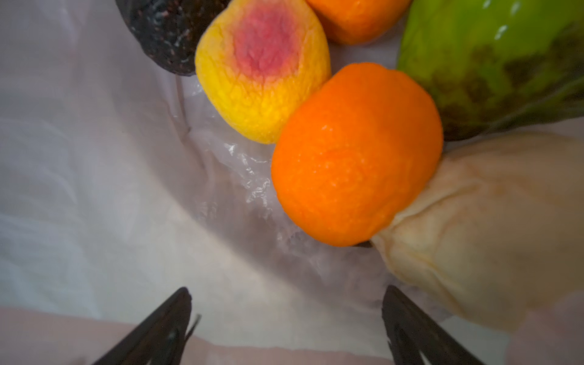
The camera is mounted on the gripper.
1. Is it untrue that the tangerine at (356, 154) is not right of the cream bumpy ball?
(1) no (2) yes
1
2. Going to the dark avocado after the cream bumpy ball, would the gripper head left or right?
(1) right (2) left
2
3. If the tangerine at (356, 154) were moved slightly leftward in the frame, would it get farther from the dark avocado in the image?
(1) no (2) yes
1
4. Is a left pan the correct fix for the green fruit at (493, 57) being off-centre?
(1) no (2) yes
1
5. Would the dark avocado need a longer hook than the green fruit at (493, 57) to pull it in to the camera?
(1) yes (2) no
1
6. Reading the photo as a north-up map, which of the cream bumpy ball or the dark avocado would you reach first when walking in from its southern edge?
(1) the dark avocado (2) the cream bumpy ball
2
